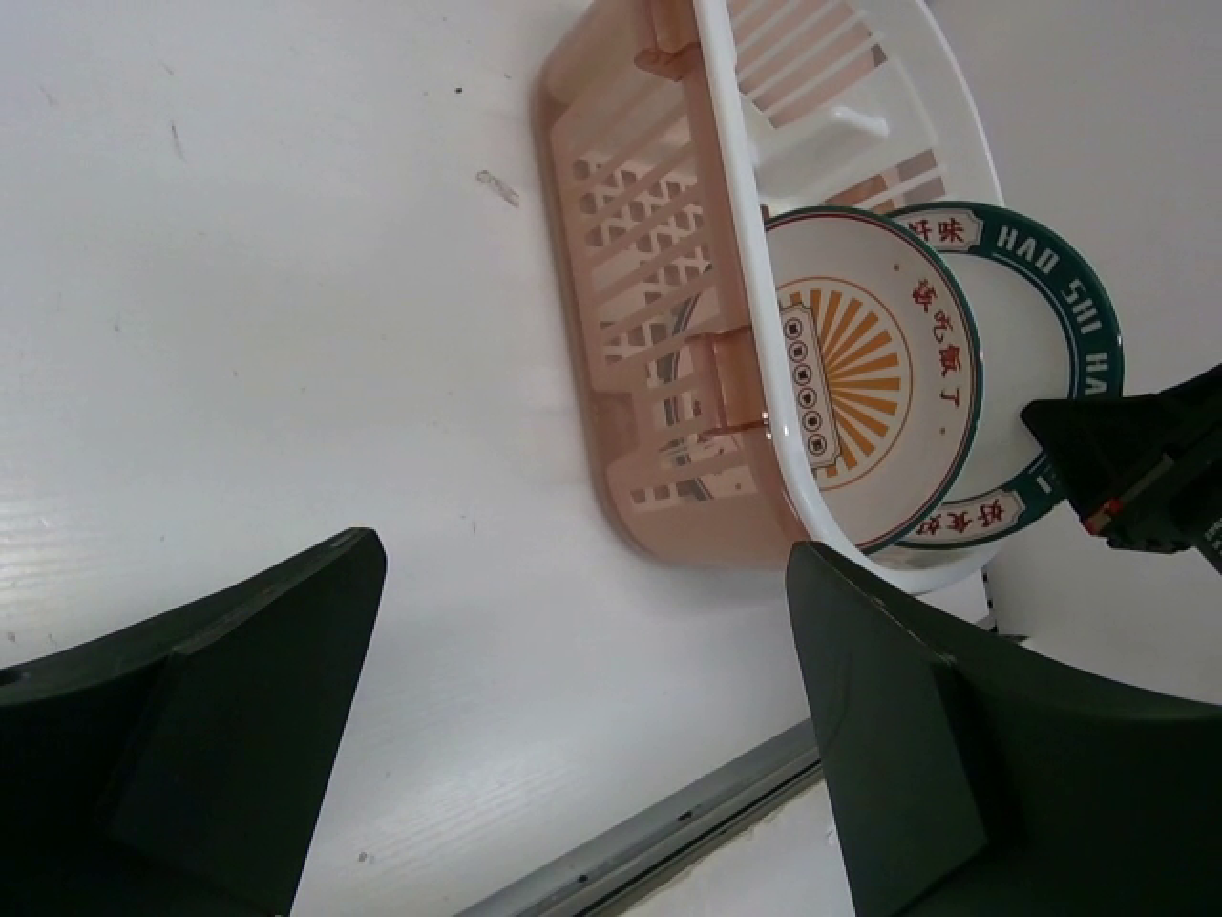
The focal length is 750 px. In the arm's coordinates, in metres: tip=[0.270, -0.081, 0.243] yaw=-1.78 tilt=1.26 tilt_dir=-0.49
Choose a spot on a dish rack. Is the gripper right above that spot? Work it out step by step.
Dish rack: pixel (694, 119)
Spot straight below the gripper: (244, 609)
Offset right in the image ≈ 0.123 m
Offset up in the image ≈ 0.222 m
Image right, in the arm's axes = (cos(yaw), sin(yaw)) = (cos(-1.78), sin(-1.78)) = (-0.208, -0.978)
Image up, in the arm's axes = (-sin(yaw), cos(yaw)) = (0.978, -0.208)
Move = offset right * image right + offset up * image up = 0.123 * (-0.208, -0.978) + 0.222 * (0.978, -0.208) = (0.192, -0.166) m
New position = tip + move = (0.270, -0.081) + (0.192, -0.166) = (0.462, -0.247) m
Distance to move = sqrt(0.192^2 + (-0.166)^2) = 0.254 m
Lined up (within 0.02 m)? 0.254 >= 0.02, so no
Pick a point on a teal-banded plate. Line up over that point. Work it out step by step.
Teal-banded plate: pixel (1041, 306)
Spot straight below the gripper: (244, 609)
Offset right in the image ≈ 0.315 m
Offset up in the image ≈ 0.167 m
Image right, in the arm's axes = (cos(yaw), sin(yaw)) = (cos(-1.78), sin(-1.78)) = (-0.208, -0.978)
Image up, in the arm's axes = (-sin(yaw), cos(yaw)) = (0.978, -0.208)
Move = offset right * image right + offset up * image up = 0.315 * (-0.208, -0.978) + 0.167 * (0.978, -0.208) = (0.098, -0.343) m
New position = tip + move = (0.270, -0.081) + (0.098, -0.343) = (0.368, -0.424) m
Distance to move = sqrt(0.098^2 + (-0.343)^2) = 0.357 m
Already lined up (within 0.02 m)? 0.357 >= 0.02, so no
